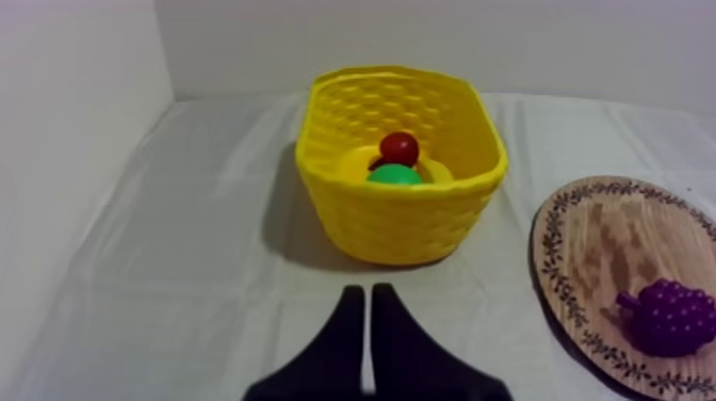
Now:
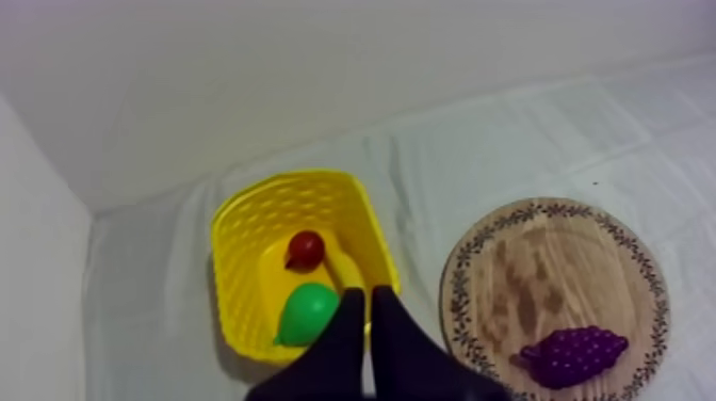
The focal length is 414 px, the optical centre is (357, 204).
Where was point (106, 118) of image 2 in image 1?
out of view
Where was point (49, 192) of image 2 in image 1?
[149, 44]
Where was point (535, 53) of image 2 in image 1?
[643, 73]
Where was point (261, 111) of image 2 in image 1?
[383, 39]
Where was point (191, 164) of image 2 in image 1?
[297, 72]
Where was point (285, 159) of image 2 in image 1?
hidden
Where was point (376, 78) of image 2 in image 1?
[497, 44]
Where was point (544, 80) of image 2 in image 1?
[648, 105]
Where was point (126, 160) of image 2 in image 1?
[236, 45]
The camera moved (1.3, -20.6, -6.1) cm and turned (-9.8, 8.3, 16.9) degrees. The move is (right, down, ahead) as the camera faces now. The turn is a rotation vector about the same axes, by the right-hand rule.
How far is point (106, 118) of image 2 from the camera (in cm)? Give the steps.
In image 1: out of view, so can't triangulate
Estimated depth ≈ 53.5 cm
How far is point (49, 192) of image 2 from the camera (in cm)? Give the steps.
In image 1: (149, 44)
Lens distortion: too large to triangulate
Estimated depth ≈ 52.7 cm
